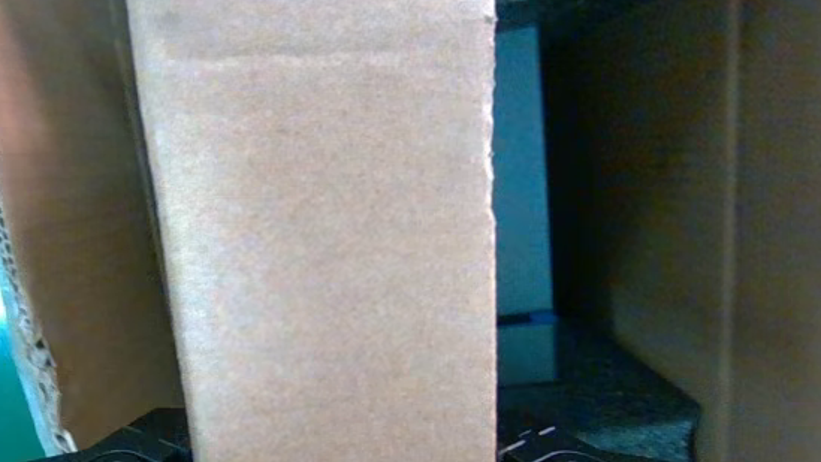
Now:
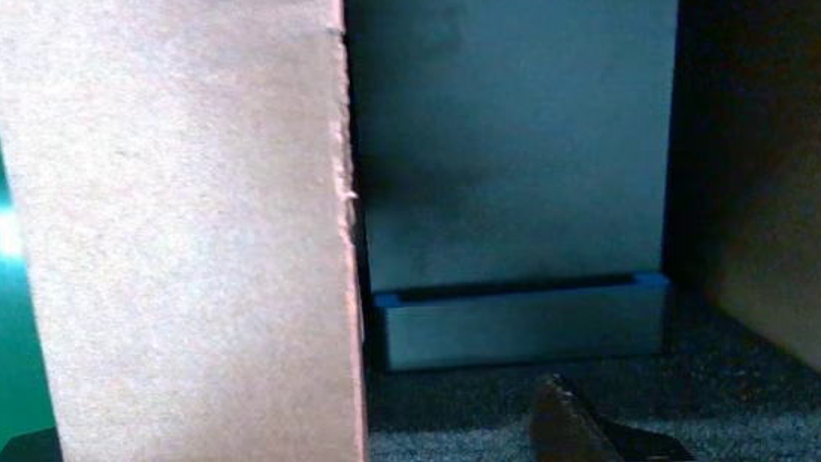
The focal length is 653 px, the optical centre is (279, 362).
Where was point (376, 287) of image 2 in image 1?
hidden
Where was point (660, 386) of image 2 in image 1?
[550, 408]
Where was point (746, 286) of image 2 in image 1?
[622, 319]
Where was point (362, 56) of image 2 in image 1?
hidden
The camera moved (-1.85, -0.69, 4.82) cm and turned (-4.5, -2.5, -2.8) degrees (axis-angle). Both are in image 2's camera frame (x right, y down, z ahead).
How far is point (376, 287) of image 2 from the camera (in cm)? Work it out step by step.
In image 1: hidden, so can't triangulate
Estimated depth ≈ 39.7 cm
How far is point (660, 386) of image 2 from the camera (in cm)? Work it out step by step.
In image 1: (550, 408)
Lens distortion: small
Without the rotation = (550, 408) rotated by (4.5, 2.5, 2.8) degrees = (582, 371)
Parallax in x = 582 - 660 = -78 px
Pixels from centre = 582 - 279 = 303 px
Depth = (focal length · move right - pixels from centre · move ahead) / parallax = (653 · (-1.85) - 303 · 4.82) / (-78) = (-1208.05 - 1460.46) / (-78) = -2668.51 / (-78) = 34.2 cm
